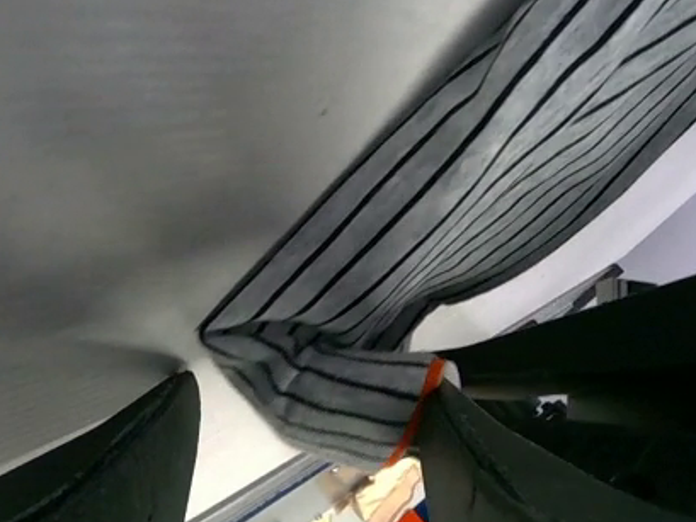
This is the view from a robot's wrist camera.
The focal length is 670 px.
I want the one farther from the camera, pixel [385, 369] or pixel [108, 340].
Between pixel [385, 369] and pixel [108, 340], the object deeper in the scene is pixel [385, 369].
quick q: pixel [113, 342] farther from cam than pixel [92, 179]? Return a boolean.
true
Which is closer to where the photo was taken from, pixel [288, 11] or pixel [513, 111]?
The nearer to the camera, of pixel [288, 11] and pixel [513, 111], is pixel [288, 11].
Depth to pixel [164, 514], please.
The scene depth at pixel [164, 514] is 11.4 centimetres.
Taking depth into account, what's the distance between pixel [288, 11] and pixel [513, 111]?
As the crow flies, pixel [288, 11] to pixel [513, 111] is 5.1 centimetres.
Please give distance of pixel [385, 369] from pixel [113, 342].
The distance of pixel [385, 369] from pixel [113, 342] is about 5.6 centimetres.
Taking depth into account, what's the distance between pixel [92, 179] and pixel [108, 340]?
The straight-line distance between pixel [92, 179] and pixel [108, 340] is 4.2 centimetres.
